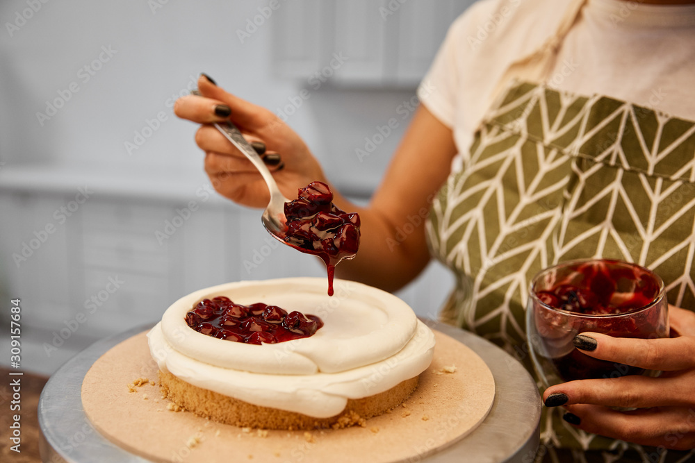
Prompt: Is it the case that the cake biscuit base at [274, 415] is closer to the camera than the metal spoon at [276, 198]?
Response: yes

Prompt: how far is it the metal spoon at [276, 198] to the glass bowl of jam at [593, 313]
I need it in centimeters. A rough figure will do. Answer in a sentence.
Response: The distance of the metal spoon at [276, 198] from the glass bowl of jam at [593, 313] is about 25 cm.

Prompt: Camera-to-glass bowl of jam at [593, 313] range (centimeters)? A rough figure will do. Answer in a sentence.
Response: Along the camera's viewing axis, the glass bowl of jam at [593, 313] is 57 cm out.

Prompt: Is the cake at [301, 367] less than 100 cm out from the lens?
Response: yes

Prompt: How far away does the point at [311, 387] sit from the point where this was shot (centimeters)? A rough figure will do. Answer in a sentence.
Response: Seen from the camera, the point at [311, 387] lies at a depth of 52 cm.

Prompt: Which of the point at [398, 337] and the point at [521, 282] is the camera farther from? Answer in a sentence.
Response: For the point at [398, 337] versus the point at [521, 282], the deeper object is the point at [521, 282].

